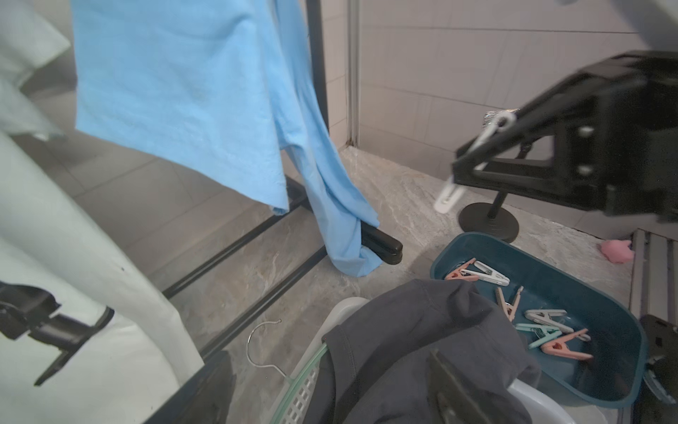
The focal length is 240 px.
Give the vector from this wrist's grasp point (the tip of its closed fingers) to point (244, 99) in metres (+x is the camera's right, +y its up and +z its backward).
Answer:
(-0.053, 0.122, -0.053)

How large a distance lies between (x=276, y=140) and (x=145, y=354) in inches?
11.94

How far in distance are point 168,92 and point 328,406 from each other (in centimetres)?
30.4

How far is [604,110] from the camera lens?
0.424 ft

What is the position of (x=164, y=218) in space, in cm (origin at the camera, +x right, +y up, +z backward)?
(-35.3, 0.8, -50.5)

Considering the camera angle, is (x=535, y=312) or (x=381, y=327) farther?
(x=535, y=312)

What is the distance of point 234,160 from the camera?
0.523ft

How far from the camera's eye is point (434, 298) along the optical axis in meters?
0.296

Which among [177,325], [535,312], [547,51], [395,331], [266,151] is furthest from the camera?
[547,51]

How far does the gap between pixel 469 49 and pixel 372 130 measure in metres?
0.331

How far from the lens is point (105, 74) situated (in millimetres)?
135

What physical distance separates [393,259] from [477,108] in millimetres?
413

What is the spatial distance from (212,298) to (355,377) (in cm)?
31.7

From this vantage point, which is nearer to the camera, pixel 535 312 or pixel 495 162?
pixel 495 162

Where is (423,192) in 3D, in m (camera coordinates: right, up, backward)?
(0.242, 0.072, -0.606)

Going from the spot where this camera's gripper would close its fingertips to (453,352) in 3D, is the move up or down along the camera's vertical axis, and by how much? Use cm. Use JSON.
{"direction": "down", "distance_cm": 5.8}

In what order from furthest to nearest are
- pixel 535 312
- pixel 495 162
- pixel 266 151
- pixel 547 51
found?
1. pixel 547 51
2. pixel 535 312
3. pixel 495 162
4. pixel 266 151

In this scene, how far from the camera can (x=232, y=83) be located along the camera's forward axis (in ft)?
0.473

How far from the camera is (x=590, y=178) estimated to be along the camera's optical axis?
14.4 centimetres

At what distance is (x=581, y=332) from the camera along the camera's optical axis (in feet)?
1.145

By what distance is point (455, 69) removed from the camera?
0.560 m

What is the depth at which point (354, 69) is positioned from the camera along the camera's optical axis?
71.3 centimetres

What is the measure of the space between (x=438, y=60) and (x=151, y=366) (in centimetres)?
77.5

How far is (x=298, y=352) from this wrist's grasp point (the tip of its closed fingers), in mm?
319

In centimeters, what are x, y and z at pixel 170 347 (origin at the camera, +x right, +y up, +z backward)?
(-21.2, -15.6, -31.5)

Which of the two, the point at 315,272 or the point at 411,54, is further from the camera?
the point at 411,54

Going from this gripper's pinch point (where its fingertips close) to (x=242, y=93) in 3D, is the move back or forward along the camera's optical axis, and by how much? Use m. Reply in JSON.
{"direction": "forward", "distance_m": 0.052}
